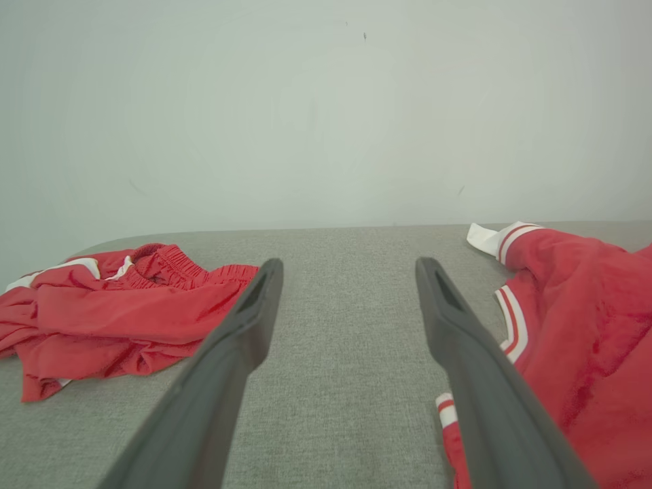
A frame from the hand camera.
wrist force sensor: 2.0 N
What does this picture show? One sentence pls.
A gripper's two open fingers over a grey-green fabric surface, with red and white clothing on either side and a pale wall behind.

Would you say the spot at column 84, row 388 or the spot at column 638, row 365 is farther from the camera?
The spot at column 84, row 388

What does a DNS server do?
It translates domain names into IP addresses.

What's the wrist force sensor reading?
The wrist force sensor reads 2.0 N.

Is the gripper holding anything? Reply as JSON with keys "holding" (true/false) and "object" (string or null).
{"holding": false, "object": null}

I wonder if the spot at column 464, row 422 is further away from the camera than the garment seen at column 623, row 326.
No

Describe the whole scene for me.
Two crumpled red pieces of clothing with white trim lie on a grey-green fabric surface, one on the left and one on the right. A plain pale wall is behind them. Two dark grey gripper fingers reach in from the bottom of the frame.

Is it the case that the spot at column 352, row 267 is closer to the camera than the spot at column 312, row 202?
Yes

